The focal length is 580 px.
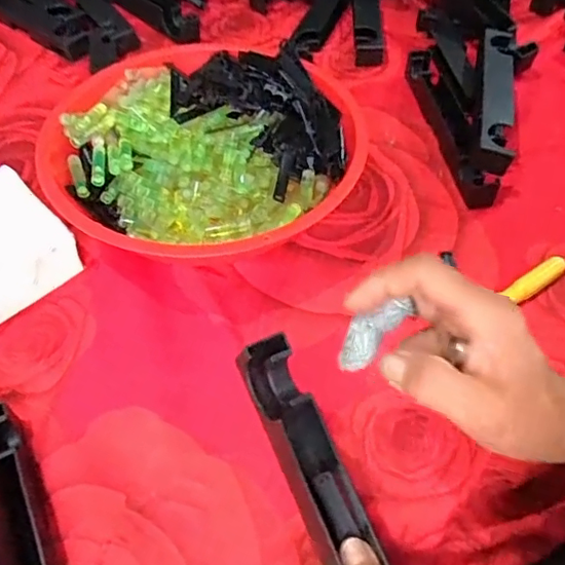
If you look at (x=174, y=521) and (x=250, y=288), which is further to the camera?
(x=250, y=288)

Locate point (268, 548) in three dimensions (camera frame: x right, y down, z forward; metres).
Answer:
(-0.008, 0.157, 0.343)

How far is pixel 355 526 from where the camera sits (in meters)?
0.300

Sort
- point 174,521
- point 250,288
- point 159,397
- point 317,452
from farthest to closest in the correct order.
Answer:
point 250,288, point 159,397, point 174,521, point 317,452

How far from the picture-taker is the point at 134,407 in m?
0.386

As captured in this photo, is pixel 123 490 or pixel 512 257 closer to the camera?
pixel 123 490

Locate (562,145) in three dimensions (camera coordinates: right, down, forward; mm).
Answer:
(269, -132, 559)

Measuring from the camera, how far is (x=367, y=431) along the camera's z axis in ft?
1.261

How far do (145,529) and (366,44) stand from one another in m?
0.529

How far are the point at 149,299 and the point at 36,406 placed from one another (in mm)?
105

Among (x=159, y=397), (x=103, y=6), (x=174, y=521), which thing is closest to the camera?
(x=174, y=521)

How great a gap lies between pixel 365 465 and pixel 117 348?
187mm

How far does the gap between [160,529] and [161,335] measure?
131mm

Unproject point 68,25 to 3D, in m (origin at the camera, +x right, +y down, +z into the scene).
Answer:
(-0.249, -0.299, 0.676)

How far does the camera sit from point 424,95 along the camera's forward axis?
0.588 m

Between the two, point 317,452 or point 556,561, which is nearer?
point 317,452

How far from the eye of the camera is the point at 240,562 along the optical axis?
0.340 m

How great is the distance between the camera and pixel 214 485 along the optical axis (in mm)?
361

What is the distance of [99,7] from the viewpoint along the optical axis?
684 millimetres

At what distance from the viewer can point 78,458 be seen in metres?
0.366

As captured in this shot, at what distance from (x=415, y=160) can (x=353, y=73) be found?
145 mm

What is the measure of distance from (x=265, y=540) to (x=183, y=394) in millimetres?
108

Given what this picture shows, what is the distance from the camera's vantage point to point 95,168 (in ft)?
1.481
